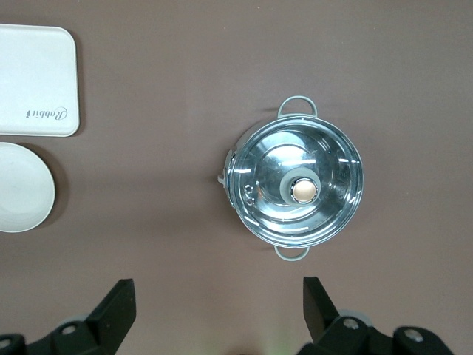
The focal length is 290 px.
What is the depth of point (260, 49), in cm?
59.7
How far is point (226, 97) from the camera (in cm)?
61.2
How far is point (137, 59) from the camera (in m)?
0.60
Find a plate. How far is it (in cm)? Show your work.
Position in the image: (18, 188)
Edges: (28, 149), (28, 230)
Apparent size = 230 - 149 = 81 px
True size: about 18.0 cm
Depth = focal length * true size / apparent size = 290 * 18.0 / 81 = 64.4 cm
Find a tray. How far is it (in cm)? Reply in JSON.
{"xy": [33, 77], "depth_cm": 59.7}
